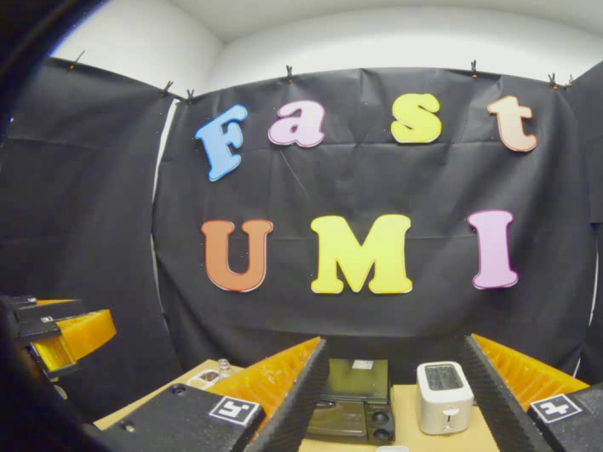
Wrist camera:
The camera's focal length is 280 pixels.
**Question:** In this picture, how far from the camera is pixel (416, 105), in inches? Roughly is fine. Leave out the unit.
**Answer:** 37

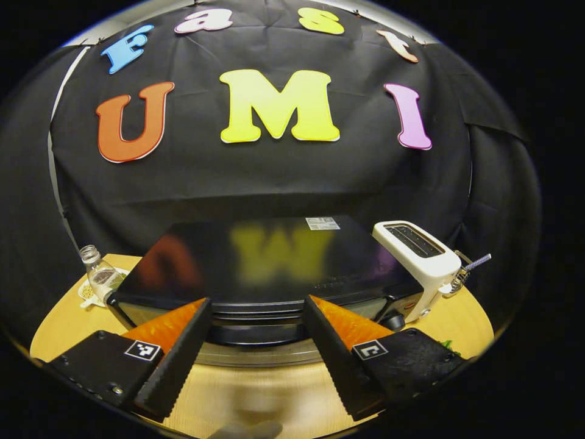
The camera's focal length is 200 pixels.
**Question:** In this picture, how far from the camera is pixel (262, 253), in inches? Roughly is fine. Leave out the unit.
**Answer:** 8

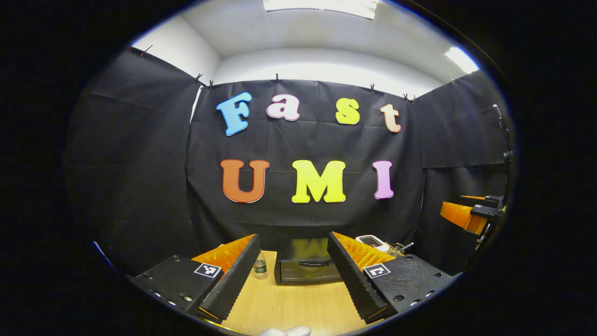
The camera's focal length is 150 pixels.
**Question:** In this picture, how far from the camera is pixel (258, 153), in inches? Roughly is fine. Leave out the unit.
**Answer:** 34

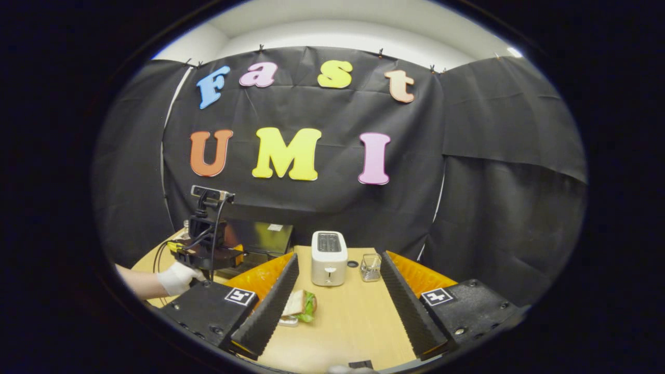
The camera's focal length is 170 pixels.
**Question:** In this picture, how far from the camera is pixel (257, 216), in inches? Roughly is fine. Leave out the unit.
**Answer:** 32

